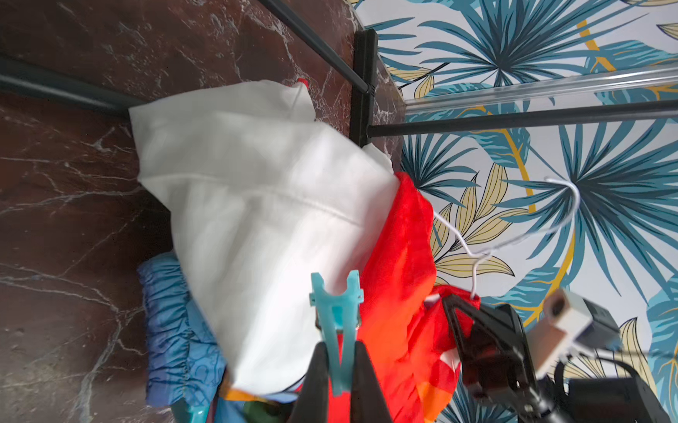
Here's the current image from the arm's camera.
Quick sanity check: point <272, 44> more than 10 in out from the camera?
Yes
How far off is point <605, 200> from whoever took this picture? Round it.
26 in
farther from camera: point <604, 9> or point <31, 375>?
Point <604, 9>
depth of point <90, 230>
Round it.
8 in
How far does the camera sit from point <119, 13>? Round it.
8 in
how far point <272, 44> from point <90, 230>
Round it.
11 in
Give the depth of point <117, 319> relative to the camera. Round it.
9 in
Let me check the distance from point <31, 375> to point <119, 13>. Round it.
10 in
